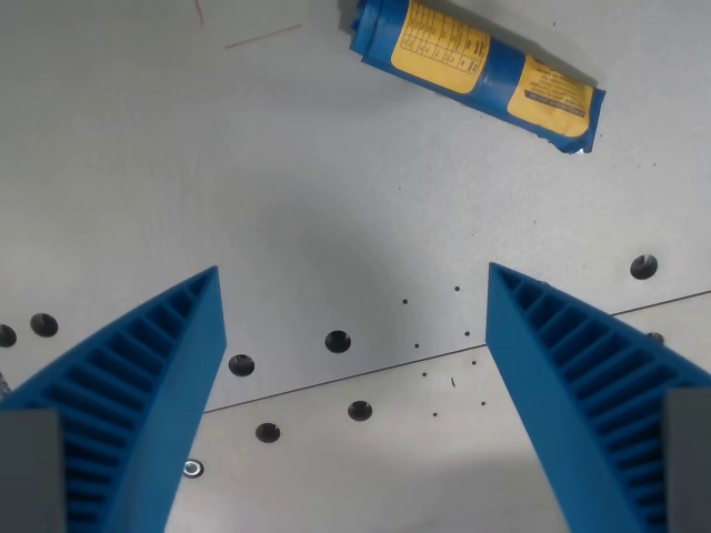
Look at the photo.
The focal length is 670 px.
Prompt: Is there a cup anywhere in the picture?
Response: No, there isn't one.

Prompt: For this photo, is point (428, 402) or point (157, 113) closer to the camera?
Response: Point (157, 113)

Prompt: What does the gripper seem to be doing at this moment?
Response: Hovering open over the surface, holding nothing

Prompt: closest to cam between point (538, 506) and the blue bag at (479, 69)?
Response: The blue bag at (479, 69)

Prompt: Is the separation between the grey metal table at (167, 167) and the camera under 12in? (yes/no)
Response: No

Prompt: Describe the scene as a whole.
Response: Two blue ribbed gripper fingers reach in from the lower left and right over a pale grey surface with dark round holes and a thin seam running across it. A rolled-up blue item with yellow printed labels lies near the top right. The rest of the surface is mostly bare, with a few small dots and faint reddish marks.

